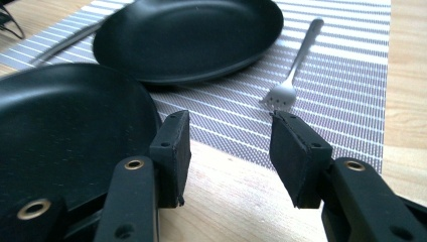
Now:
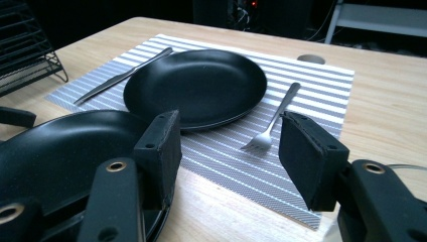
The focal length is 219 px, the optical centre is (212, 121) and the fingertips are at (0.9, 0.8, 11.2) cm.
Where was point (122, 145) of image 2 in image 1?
[91, 109]
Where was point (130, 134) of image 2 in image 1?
[102, 94]
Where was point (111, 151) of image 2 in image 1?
[77, 118]
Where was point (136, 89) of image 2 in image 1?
[110, 39]
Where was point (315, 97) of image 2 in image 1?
[346, 35]
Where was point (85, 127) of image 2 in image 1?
[41, 89]
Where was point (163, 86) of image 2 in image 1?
[145, 33]
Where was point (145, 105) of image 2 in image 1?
[123, 57]
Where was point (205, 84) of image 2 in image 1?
[200, 27]
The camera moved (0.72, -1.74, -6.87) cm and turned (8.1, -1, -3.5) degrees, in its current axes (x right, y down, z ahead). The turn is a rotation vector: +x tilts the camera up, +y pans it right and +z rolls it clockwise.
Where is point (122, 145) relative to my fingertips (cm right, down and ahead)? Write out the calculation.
Same point in image 1: (91, 109)
Lens distortion: small
Corrected for the turn = (91, 109) rotated by (-8.1, 1, 3.5) degrees = (96, 133)
Parallax in x = 96 − 122 = -26 px
Pixels from centre = 96 − 212 = -116 px
Depth = (focal length × move right − pixels from centre × move ahead) / parallax = (219 × 0.72 − (-116) × (-6.87)) / (-26) = (157.68 − 796.92) / (-26) = -639.24 / (-26) = 24.6 cm
Right of the camera = (x − centre x) × depth / focal length = (122 − 212) × 24.6 / 219 = -10.1 cm
Down from the camera = (y − centre y) × depth / focal length = (145 − 121) × 24.6 / 219 = 2.7 cm
From the fingertips = (right, down, depth) − fingertips = (-10.1, 2.7, 24.6) − (0.9, 0.8, 11.2) = (-11.0, 1.9, 13.4) cm
Is that point where the fingertips would close? no
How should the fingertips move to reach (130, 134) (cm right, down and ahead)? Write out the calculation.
Same point in image 1: (102, 94)
Lens distortion: small
Corrected for the turn = (102, 94) rotated by (-8.1, 1, 3.5) degrees = (109, 119)
Parallax in x = 109 − 130 = -21 px
Pixels from centre = 109 − 212 = -103 px
Depth = (focal length × move right − pixels from centre × move ahead) / parallax = (219 × 0.72 − (-103) × (-6.87)) / (-21) = (157.68 − 707.61) / (-21) = -549.93 / (-21) = 26.2 cm
Right of the camera = (x − centre x) × depth / focal length = (130 − 212) × 26.2 / 219 = -9.8 cm
Down from the camera = (y − centre y) × depth / focal length = (134 − 121) × 26.2 / 219 = 1.6 cm
From the fingertips = (right, down, depth) − fingertips = (-9.8, 1.6, 26.2) − (0.9, 0.8, 11.2) = (-10.7, 0.8, 15.0) cm
Is that point where the fingertips would close? no
